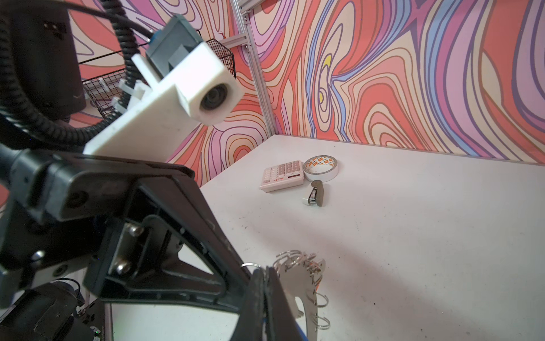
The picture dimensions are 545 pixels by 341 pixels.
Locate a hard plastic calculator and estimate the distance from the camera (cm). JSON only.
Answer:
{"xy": [281, 175], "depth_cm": 53.7}

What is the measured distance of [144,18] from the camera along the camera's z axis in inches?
21.02

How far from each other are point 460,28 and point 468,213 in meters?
0.328

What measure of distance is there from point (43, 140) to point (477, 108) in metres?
0.648

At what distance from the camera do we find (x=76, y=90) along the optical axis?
13.2cm

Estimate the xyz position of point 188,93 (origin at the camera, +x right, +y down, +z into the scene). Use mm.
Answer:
(-37, -36, 96)

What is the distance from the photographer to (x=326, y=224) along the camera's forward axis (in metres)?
0.387

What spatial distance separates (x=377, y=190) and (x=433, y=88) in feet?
0.847

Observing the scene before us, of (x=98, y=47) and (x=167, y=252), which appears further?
(x=98, y=47)

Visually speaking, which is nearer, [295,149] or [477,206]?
[477,206]

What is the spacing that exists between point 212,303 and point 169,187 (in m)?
0.063

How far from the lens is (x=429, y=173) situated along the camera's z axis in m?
0.411

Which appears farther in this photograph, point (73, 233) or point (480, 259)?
point (480, 259)

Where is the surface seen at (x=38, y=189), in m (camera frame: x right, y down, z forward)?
(-0.089, 0.007, 0.076)

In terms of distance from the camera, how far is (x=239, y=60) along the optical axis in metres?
0.742

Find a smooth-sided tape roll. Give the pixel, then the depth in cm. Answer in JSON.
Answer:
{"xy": [320, 168], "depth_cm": 51.7}

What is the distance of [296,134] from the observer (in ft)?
2.698

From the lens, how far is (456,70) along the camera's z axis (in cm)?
39.6

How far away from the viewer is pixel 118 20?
107 millimetres
